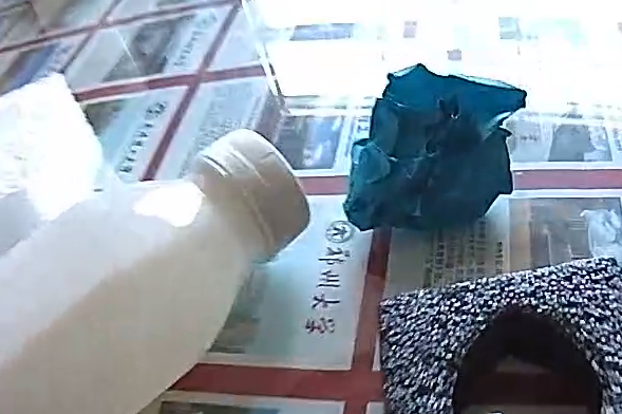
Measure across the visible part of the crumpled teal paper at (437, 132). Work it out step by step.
Real size ≈ 5.1 cm
Edge pixels: (422, 232), (446, 74)
Size in the image = √((446 − 422)² + (232 − 74)²) = 160 px
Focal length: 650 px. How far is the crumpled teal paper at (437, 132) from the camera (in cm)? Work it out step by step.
Depth = focal length × real size / size in the image = 650 × 5.1 / 160 = 20.7 cm
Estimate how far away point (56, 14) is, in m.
0.428
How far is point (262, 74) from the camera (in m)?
0.301
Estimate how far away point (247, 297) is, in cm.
21.6
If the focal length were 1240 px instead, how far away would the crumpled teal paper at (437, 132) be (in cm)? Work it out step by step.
Depth = focal length × real size / size in the image = 1240 × 5.1 / 160 = 39.5 cm
